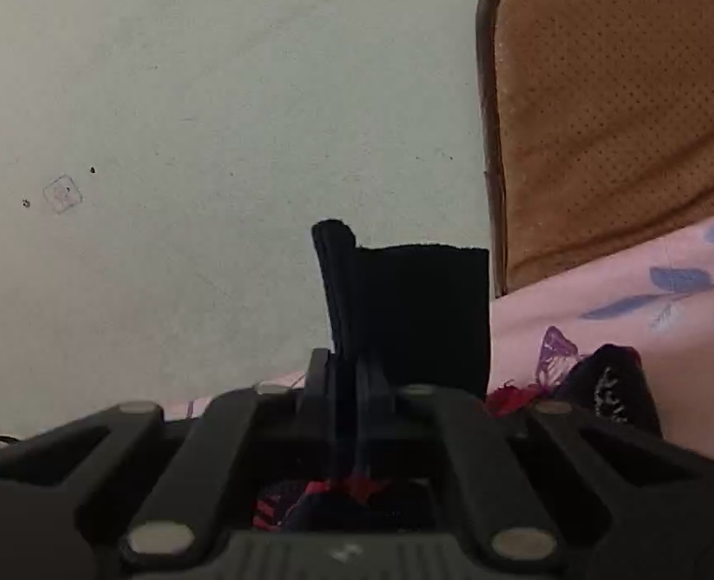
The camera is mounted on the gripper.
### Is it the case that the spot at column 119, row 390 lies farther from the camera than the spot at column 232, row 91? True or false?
True

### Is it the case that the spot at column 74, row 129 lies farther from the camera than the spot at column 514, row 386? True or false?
True

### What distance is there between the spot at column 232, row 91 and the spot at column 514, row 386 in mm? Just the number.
223

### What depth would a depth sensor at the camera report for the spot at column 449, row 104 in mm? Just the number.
320

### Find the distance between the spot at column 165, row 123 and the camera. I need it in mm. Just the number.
351

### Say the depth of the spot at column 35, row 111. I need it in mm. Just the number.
361

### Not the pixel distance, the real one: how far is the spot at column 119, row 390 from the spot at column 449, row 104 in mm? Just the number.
341

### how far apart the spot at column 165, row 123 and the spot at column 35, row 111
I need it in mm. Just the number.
102

